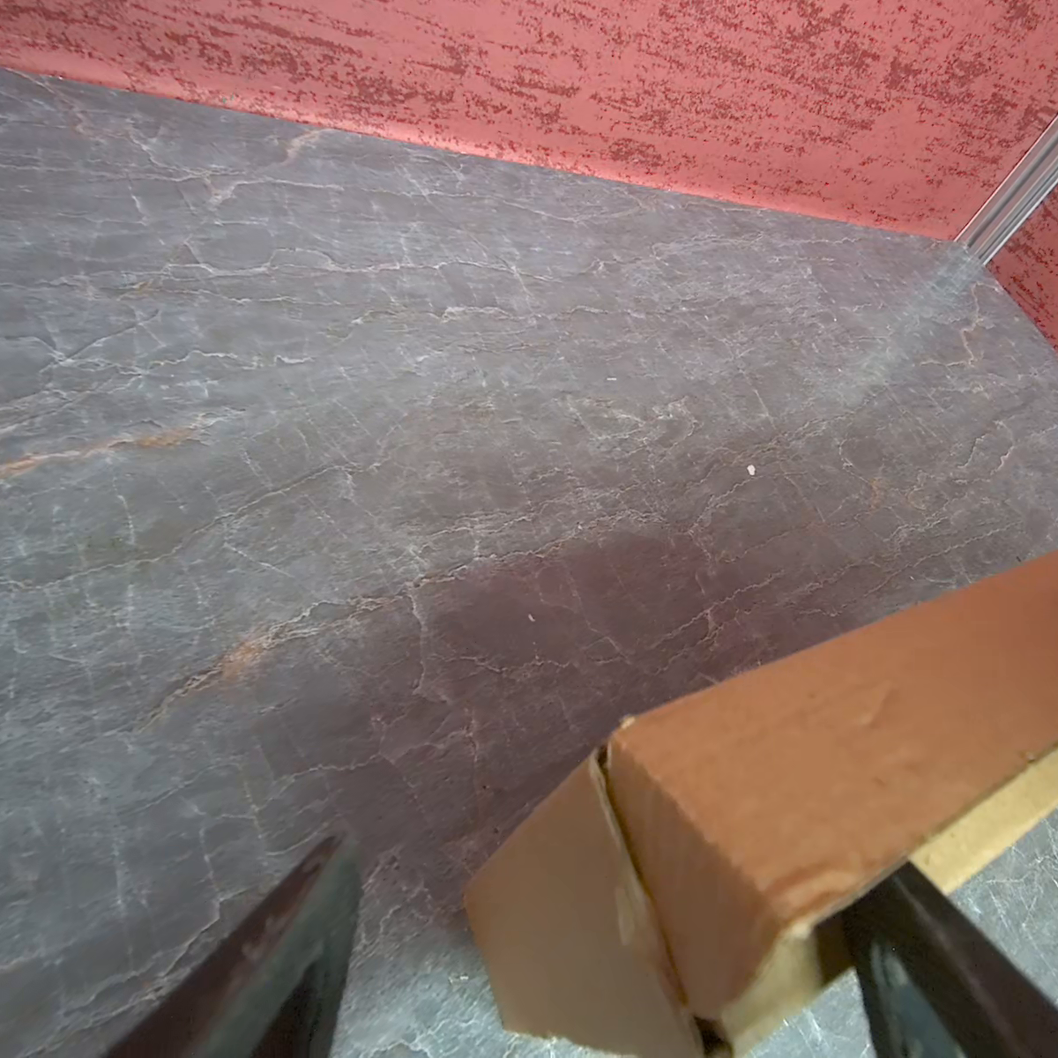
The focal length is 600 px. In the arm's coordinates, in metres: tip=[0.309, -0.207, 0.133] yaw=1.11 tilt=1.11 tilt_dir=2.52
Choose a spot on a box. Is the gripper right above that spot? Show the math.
Box: at (856, 733)
Where the gripper would land: (592, 869)
Gap right in the picture ≈ 0.036 m
Gap up in the picture ≈ 0.017 m
Picture right, in the arm's axes = (cos(yaw), sin(yaw)) = (cos(1.11), sin(1.11)) = (0.445, 0.896)
Picture up, in the arm's axes = (-sin(yaw), cos(yaw)) = (-0.896, 0.445)
Move = gap right · picture right + gap up · picture up = 0.036 · (0.445, 0.896) + 0.017 · (-0.896, 0.445) = (0.001, 0.040) m
New position = tip + move = (0.309, -0.207) + (0.001, 0.040) = (0.310, -0.167) m
Distance to move = √(0.001² + 0.040²) = 0.040 m
Lined up (within 0.02 m)? 0.040 ≥ 0.02, so no
